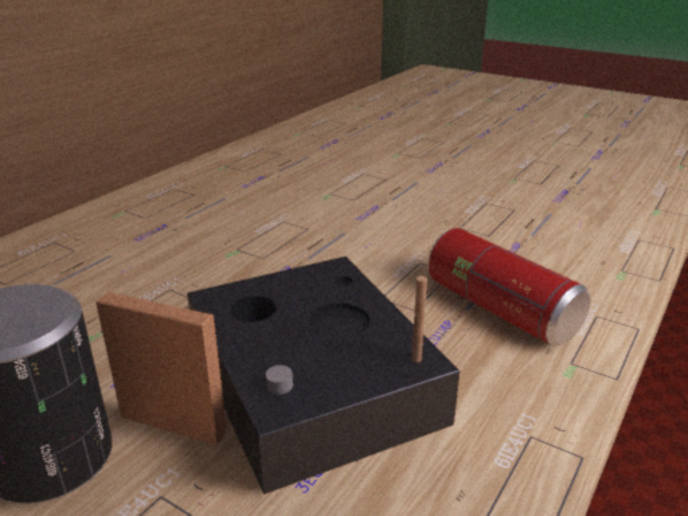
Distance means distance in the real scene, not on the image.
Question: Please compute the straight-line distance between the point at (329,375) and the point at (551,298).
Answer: 19 cm

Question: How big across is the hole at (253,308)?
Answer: 3 cm

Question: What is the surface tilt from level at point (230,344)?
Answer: 0°

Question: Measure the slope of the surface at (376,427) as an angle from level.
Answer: 90°

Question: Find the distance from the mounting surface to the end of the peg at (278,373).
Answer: 1 cm

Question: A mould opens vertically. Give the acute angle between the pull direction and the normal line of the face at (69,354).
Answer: 90°

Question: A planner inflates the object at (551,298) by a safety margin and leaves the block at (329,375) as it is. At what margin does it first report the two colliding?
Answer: 7 cm

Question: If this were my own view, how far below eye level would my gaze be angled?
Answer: 29°

